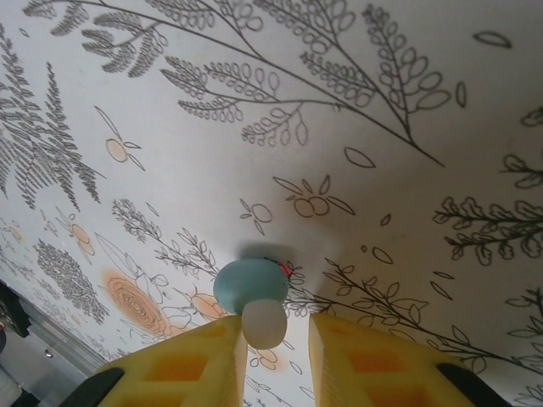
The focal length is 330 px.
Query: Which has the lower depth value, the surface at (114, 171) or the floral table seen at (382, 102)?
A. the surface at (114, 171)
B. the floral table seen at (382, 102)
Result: B
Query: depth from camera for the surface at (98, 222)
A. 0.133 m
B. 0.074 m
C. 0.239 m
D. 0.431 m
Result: A
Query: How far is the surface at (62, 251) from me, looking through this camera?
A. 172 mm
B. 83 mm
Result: A
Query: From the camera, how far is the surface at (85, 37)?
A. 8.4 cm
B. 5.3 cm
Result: A
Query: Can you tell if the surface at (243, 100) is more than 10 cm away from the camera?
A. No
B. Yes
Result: A
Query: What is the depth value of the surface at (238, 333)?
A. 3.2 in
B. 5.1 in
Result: A
